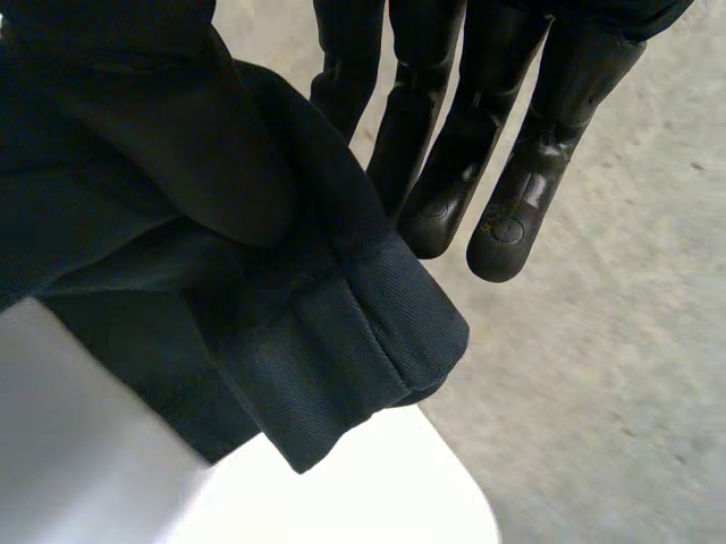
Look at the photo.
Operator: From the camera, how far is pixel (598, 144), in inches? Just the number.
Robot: 20.4
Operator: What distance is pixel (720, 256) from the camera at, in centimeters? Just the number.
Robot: 51.7
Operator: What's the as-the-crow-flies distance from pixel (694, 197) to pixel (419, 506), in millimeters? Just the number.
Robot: 471
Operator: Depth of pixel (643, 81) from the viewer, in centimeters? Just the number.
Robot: 49.7
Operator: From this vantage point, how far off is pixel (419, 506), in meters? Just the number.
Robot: 0.489
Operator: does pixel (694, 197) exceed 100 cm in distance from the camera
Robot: No.
